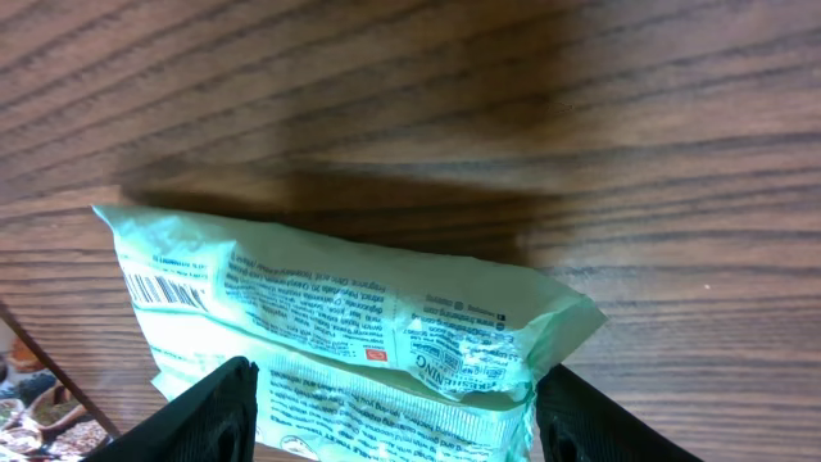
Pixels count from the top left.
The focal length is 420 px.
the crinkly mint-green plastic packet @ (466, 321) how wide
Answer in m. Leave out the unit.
0.028
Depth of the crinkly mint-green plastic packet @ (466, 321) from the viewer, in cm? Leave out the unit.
8.4
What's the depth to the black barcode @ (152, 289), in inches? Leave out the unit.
4.3
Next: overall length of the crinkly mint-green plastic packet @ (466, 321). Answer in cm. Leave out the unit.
11.3
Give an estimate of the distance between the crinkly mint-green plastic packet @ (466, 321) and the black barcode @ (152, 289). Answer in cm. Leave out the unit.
8.3
